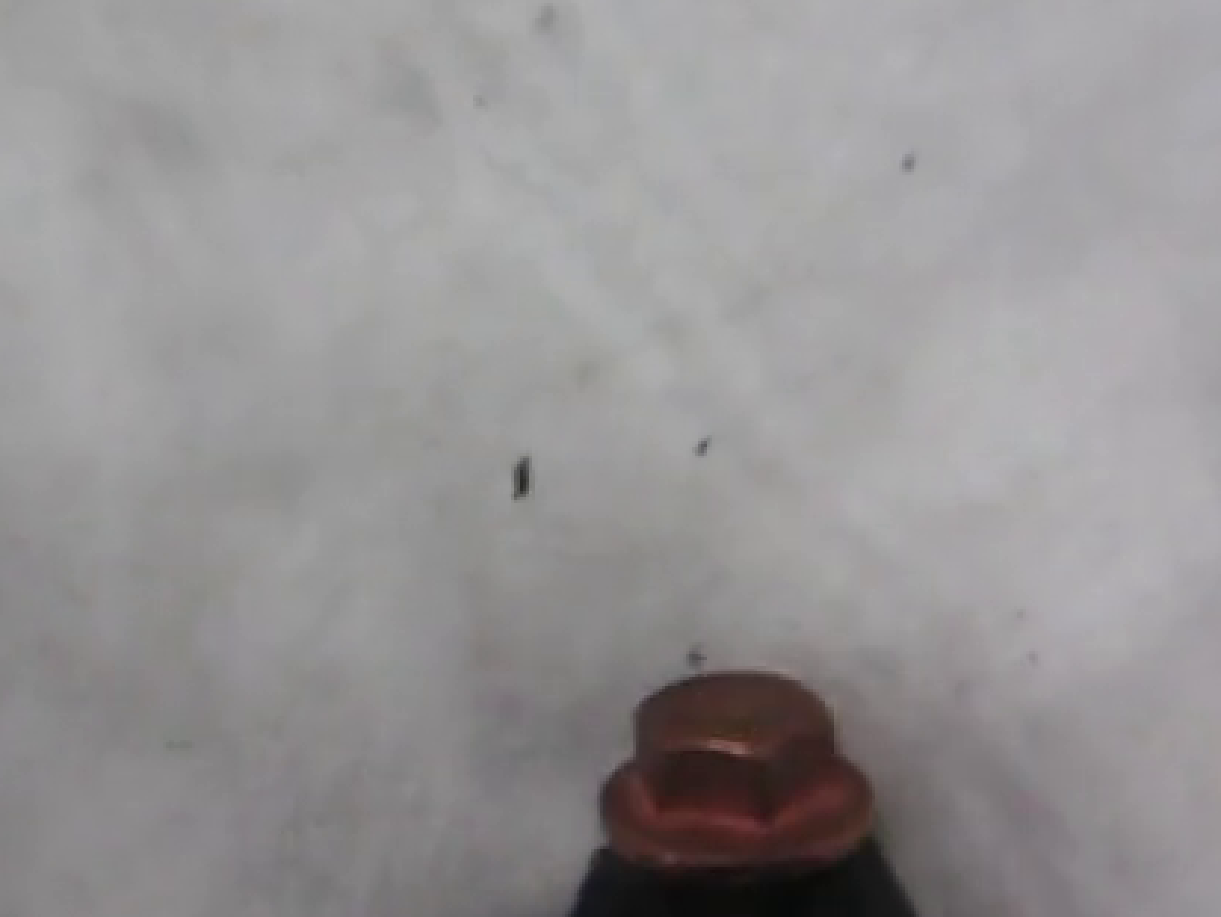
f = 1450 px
Operator: For the bolt at 737,779, is its width over 2 inches?
Robot: No.
